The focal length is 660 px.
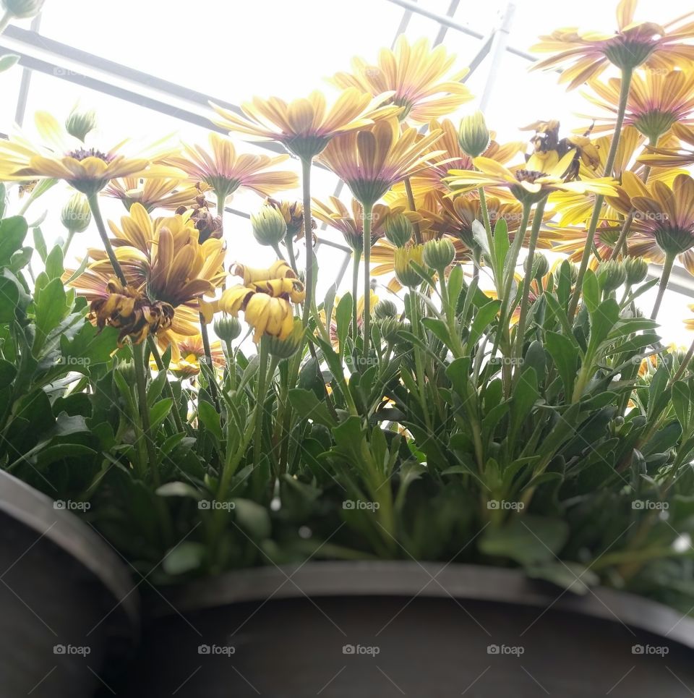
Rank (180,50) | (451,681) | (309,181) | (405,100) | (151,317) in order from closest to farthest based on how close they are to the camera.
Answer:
(451,681) < (151,317) < (309,181) < (405,100) < (180,50)

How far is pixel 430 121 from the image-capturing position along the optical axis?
0.40 m

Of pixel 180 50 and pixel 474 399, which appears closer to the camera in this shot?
pixel 474 399

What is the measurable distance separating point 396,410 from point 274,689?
16 centimetres

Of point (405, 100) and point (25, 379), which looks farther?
point (405, 100)

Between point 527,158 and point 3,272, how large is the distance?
28cm

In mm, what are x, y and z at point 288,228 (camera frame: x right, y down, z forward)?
(-37, -76, 412)

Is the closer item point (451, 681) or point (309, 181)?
point (451, 681)

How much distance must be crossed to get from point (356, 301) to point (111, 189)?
17 centimetres

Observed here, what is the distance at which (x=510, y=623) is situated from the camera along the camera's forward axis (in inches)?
8.9

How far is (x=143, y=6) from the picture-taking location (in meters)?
2.51

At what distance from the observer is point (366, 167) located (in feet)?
1.15

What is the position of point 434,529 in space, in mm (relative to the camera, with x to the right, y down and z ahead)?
(34, 69, 250)

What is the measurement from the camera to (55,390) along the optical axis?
35 centimetres

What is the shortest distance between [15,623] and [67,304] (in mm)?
179

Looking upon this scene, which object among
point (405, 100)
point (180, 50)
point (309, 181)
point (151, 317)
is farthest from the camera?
point (180, 50)

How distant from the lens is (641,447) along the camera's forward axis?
1.08ft

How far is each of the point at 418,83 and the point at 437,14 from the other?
253 cm

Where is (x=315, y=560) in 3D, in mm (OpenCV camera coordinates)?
(-12, 78, 241)

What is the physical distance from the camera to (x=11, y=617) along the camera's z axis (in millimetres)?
223

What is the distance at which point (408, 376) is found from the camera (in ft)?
1.12

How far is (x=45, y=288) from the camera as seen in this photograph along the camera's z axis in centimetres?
31
